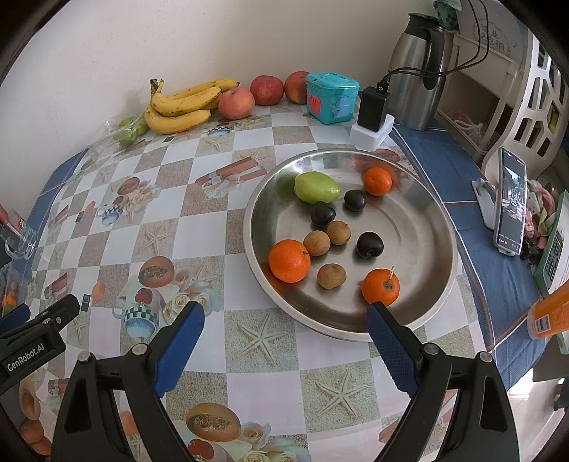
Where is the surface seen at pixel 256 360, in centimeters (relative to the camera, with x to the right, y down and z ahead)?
(-2.4, 10.5, 17.7)

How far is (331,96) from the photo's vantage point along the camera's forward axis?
0.986ft

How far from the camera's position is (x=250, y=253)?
195 millimetres

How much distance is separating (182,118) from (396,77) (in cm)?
45.2

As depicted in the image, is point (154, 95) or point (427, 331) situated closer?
point (427, 331)

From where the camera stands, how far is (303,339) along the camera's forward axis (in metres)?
0.185

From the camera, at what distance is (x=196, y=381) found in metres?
0.165

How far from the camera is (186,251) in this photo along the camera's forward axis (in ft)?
0.776

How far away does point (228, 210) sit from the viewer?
26.3 centimetres

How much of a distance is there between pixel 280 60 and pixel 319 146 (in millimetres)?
292

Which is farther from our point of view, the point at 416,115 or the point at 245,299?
the point at 416,115

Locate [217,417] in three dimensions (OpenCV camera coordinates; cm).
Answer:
(-6.0, 15.7, 14.5)

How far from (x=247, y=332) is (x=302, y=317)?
60mm

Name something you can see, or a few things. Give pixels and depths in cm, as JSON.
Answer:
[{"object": "green mango", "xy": [316, 187], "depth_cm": 23.3}, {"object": "round steel tray", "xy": [419, 230], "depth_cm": 23.1}]

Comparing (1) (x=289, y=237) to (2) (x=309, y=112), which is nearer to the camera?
(1) (x=289, y=237)

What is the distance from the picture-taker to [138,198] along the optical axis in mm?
289

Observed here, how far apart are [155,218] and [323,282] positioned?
23.7cm

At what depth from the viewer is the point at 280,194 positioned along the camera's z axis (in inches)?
10.00
